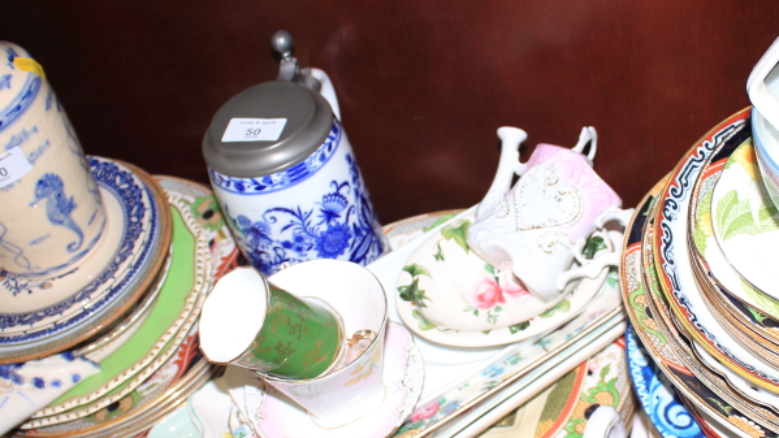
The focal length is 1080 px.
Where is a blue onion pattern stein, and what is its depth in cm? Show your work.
Position in the image: (291, 172)
Edges: (273, 39), (320, 257)
Span in pixels = √((320 - 273)² + (257 - 39)²) = 223 px
Physical span ≈ 14.0 cm
Depth = focal length · physical span / span in pixels = 1080 · 14.0 / 223 = 67.8 cm
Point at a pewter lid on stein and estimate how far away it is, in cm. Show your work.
Position in the image: (269, 107)
Edges: (206, 156), (330, 104)
Span in pixels = √((330 - 206)² + (156 - 104)²) = 134 px
Physical span ≈ 8.4 cm
Depth = focal length · physical span / span in pixels = 1080 · 8.4 / 134 = 67.7 cm
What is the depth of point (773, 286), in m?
0.514
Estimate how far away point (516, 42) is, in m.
0.706
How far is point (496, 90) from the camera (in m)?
0.746
